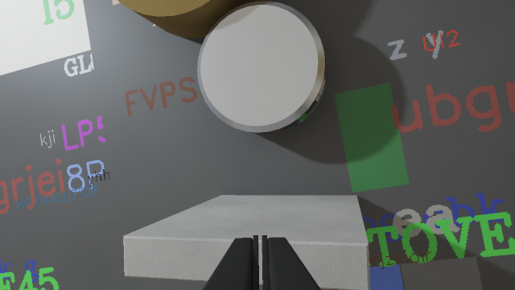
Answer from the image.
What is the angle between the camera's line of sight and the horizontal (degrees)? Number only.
76

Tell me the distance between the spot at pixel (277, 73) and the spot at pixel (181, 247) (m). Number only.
0.126

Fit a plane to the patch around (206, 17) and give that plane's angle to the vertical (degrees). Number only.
0

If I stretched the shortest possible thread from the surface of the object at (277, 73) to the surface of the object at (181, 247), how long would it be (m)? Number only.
0.044

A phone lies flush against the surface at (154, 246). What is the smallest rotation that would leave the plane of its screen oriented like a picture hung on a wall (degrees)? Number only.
90

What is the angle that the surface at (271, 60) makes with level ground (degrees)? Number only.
0

